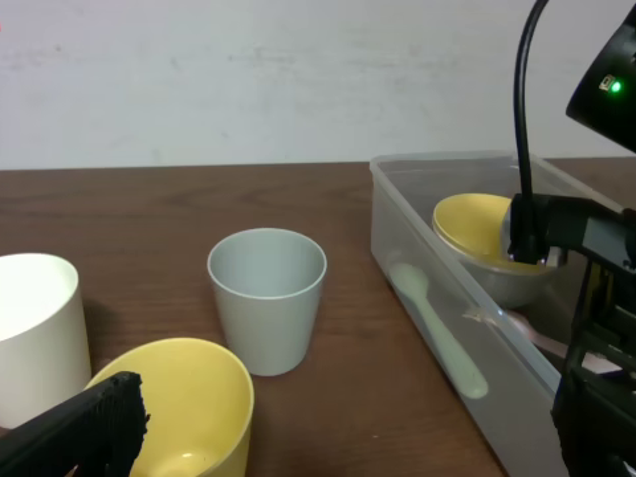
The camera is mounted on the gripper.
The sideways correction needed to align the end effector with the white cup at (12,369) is 172mm left.
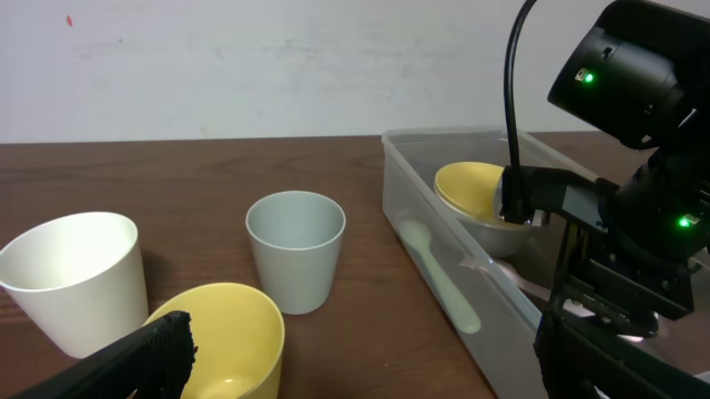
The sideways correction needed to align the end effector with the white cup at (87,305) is 169mm left.
